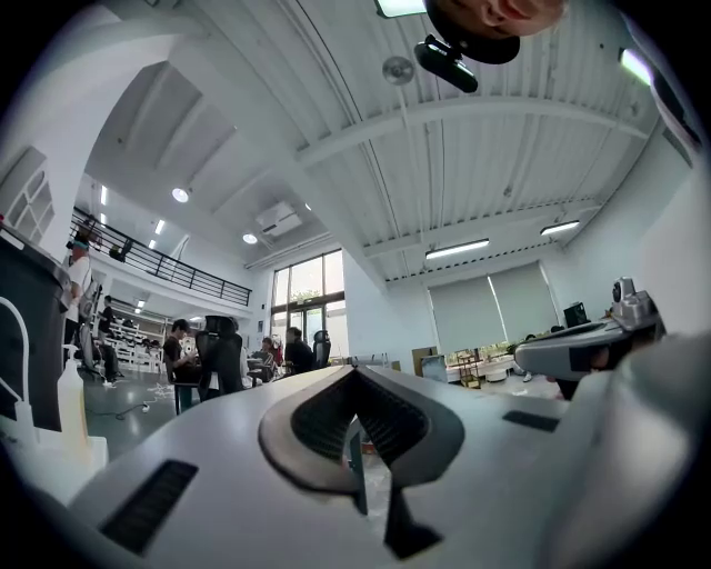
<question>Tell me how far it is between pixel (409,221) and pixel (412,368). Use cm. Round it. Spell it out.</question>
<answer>three hundred thirty centimetres</answer>
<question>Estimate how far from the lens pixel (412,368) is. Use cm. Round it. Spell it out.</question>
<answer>three hundred sixty-nine centimetres</answer>
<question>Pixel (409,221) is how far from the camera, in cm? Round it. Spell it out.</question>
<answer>two hundred forty-one centimetres</answer>
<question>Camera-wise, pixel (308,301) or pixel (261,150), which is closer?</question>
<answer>pixel (261,150)</answer>
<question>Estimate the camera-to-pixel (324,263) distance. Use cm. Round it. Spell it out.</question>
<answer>five hundred ninety-nine centimetres</answer>
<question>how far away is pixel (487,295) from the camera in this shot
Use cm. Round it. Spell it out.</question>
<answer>three hundred seventy centimetres</answer>
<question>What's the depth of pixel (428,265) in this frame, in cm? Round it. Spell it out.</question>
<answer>three hundred eighty-five centimetres</answer>
